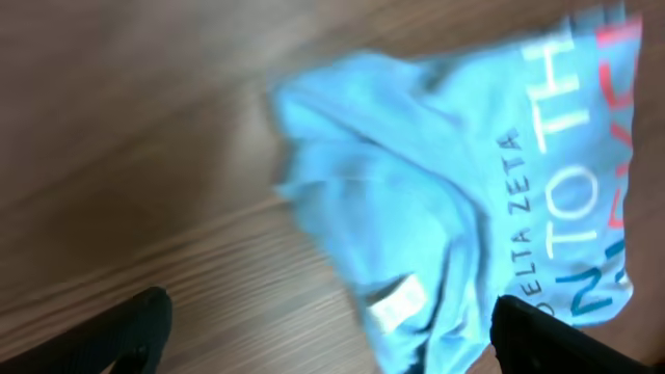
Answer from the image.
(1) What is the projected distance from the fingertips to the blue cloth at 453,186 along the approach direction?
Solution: 11.6 cm
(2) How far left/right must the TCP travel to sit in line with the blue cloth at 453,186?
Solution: 7.4 cm to the right
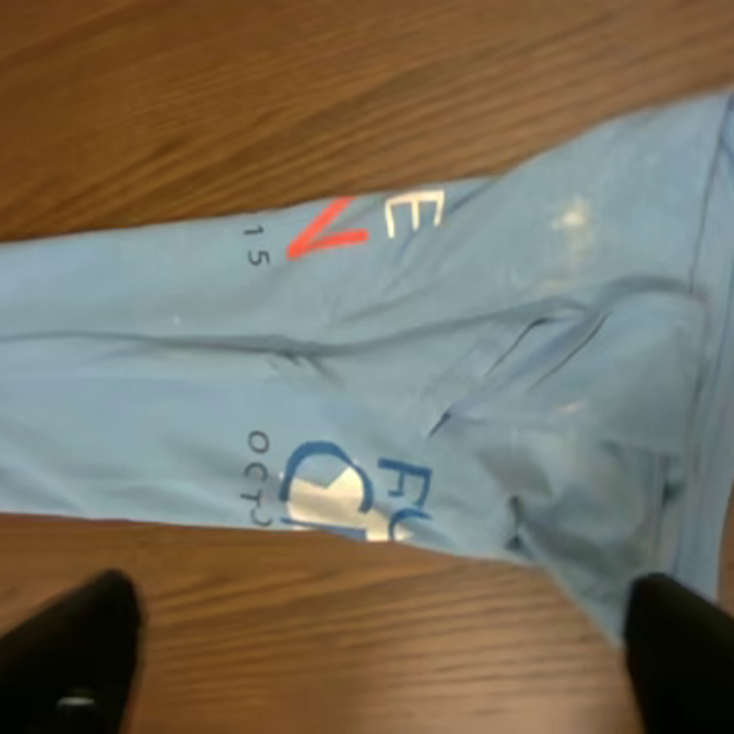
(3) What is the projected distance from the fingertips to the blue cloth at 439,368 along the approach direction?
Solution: 27.0 cm
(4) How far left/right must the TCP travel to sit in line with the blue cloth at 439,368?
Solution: 3.1 cm to the right
